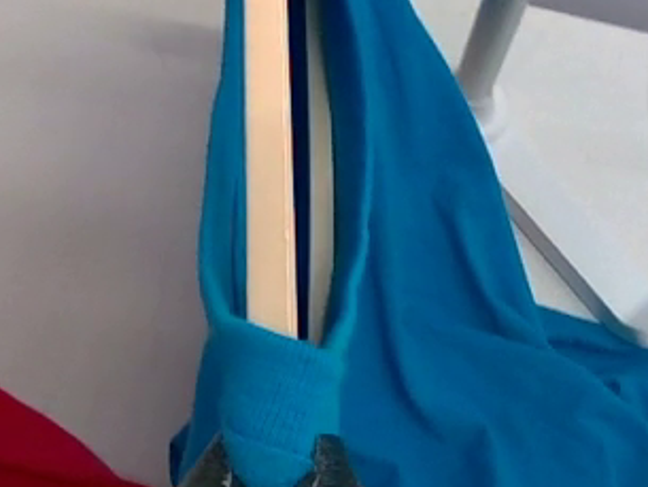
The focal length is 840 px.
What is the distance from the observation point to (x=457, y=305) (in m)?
0.445

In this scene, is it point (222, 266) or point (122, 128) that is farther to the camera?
point (122, 128)

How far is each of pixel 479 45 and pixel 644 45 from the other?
0.191 m

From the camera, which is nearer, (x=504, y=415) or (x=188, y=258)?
(x=504, y=415)

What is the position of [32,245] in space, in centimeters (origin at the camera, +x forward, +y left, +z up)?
(50.3, 17.5, -0.2)

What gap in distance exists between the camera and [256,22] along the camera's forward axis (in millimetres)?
138

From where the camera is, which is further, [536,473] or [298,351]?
[536,473]

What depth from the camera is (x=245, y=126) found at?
13.3 centimetres

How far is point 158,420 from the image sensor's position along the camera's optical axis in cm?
46.2

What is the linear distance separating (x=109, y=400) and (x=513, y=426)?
22.4 cm

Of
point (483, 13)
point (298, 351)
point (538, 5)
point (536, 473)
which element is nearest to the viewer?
point (298, 351)

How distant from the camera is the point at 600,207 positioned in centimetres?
54.4

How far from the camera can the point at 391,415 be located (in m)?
0.421

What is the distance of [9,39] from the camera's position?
56.5 centimetres

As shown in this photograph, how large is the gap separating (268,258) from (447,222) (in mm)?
321

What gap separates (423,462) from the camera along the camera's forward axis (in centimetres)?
41.6

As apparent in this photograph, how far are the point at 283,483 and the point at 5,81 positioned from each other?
1.633 ft

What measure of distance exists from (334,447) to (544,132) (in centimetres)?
47.2

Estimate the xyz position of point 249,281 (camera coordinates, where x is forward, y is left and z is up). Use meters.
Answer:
(0.125, 0.011, -0.006)

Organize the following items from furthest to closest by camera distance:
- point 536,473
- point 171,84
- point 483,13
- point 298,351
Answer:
point 171,84 → point 483,13 → point 536,473 → point 298,351

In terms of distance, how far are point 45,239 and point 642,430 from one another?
359 millimetres

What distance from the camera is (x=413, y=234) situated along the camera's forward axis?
43.4 centimetres

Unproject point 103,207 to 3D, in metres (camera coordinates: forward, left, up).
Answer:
(0.517, 0.135, 0.021)
